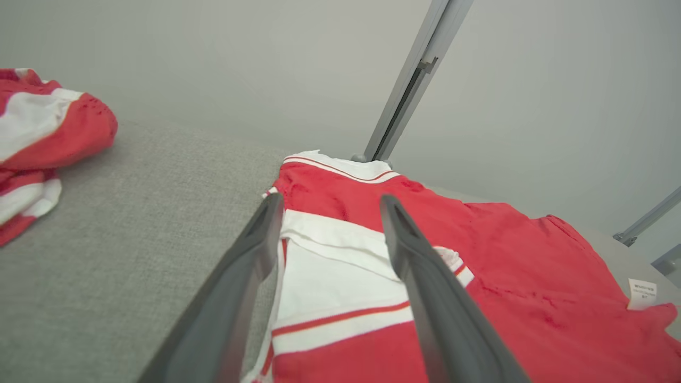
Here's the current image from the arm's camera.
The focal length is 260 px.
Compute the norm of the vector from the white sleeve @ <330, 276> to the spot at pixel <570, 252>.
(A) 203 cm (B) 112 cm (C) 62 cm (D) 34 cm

(D)

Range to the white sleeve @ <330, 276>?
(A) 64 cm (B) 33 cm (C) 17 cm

(C)

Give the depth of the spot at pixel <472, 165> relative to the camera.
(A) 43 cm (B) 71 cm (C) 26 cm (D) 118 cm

(B)

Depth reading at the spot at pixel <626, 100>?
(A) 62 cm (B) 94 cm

(A)

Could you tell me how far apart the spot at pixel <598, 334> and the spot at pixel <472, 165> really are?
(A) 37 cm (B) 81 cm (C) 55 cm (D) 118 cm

(C)

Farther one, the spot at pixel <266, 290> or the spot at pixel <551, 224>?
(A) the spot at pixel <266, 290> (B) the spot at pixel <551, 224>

(B)

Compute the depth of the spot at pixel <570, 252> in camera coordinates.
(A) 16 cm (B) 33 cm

(B)

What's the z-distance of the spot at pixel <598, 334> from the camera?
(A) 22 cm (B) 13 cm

(A)

